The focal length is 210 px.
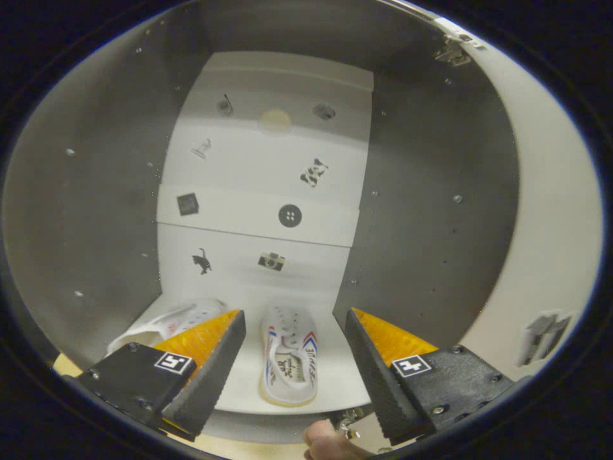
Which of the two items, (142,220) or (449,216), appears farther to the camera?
(142,220)

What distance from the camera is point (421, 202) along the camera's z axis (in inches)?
7.49

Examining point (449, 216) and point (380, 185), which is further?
point (380, 185)

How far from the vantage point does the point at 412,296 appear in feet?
0.58

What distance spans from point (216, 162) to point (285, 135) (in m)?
0.12

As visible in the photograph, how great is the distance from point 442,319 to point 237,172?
0.34 meters

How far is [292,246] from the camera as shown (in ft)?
1.10

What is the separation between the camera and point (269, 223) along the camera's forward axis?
0.32 meters

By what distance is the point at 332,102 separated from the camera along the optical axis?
305mm

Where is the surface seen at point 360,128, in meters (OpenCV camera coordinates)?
(0.101, -0.212, 0.322)

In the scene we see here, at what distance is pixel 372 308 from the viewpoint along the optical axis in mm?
242

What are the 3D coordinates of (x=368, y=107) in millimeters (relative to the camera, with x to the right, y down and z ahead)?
(125, -273, 316)

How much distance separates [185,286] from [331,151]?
1.232 ft

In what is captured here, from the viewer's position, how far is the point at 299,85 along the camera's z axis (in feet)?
0.94

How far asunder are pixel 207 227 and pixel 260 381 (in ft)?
0.89

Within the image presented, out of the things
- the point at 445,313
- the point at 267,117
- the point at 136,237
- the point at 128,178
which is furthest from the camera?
the point at 267,117

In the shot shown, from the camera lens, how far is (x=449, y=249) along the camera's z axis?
0.14m

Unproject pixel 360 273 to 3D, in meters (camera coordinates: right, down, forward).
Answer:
(0.082, 0.074, 0.298)

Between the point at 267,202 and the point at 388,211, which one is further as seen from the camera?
the point at 267,202

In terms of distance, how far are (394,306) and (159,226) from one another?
37.6cm

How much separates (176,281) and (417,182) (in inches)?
16.22

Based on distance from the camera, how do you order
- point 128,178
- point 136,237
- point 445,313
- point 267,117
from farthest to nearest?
point 267,117, point 136,237, point 128,178, point 445,313

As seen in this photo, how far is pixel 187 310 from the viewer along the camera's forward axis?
22.6 cm
